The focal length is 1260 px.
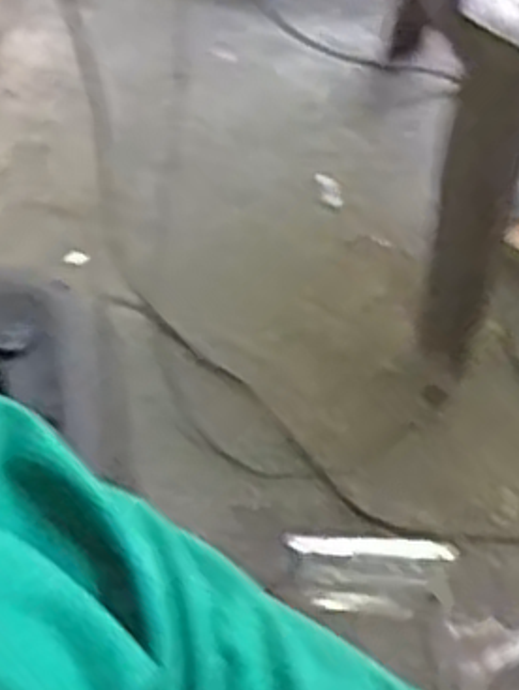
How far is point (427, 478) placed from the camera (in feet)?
3.92

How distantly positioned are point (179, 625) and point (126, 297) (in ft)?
3.19

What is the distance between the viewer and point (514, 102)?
98.4 centimetres

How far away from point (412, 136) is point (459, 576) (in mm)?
491

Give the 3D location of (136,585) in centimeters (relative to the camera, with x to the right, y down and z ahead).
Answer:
(-3.3, 6.5, 33.6)

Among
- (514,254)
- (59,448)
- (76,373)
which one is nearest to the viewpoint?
(59,448)

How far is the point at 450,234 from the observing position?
1.09 m

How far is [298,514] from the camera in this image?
1149 millimetres

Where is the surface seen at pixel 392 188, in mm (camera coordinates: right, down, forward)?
(138, -163, 1350)

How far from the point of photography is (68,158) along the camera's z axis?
1346 mm

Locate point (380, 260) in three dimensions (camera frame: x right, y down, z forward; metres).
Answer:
(0.125, -0.087, 1.327)

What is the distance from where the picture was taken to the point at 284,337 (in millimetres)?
1280

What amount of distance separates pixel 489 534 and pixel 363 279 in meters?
0.30

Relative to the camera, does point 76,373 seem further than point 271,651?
Yes

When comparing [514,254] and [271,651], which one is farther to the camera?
[514,254]

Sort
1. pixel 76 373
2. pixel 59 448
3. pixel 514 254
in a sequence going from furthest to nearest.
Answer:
pixel 514 254 → pixel 76 373 → pixel 59 448

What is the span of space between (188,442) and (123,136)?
377 mm

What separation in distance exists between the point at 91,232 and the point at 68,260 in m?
0.04

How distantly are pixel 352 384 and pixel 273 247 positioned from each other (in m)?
0.18

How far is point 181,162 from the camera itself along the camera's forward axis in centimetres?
136.4

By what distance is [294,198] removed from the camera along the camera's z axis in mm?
1367

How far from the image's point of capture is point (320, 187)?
1.37m
